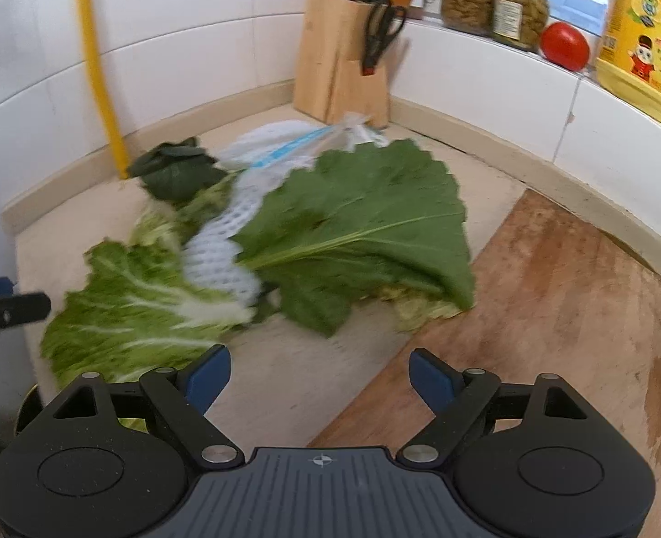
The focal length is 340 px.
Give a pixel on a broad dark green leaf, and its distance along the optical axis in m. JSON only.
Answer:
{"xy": [368, 235], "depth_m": 0.191}

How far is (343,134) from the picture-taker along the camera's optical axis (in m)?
0.315

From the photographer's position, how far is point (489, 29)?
354 millimetres

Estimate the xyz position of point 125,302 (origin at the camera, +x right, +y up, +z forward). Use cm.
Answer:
(-15.3, -2.5, 22.1)

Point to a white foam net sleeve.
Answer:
(222, 257)

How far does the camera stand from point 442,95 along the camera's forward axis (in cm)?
43.0

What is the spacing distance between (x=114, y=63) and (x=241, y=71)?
210 mm

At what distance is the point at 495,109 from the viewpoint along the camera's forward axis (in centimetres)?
38.4

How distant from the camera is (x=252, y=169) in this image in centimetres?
27.0

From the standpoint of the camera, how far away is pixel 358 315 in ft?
0.770

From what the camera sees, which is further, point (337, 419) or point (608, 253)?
point (608, 253)

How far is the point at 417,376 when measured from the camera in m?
0.113

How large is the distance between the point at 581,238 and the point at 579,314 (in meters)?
0.113

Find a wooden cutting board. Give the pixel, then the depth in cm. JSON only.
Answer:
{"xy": [551, 308], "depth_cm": 20.9}

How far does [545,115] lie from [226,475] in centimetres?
47.3

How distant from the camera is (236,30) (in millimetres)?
411

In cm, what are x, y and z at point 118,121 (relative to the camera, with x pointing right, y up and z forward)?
(-28.4, 20.0, 36.1)

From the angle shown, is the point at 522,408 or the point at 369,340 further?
the point at 369,340

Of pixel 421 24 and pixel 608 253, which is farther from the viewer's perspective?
pixel 421 24

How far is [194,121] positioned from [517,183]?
0.466 metres
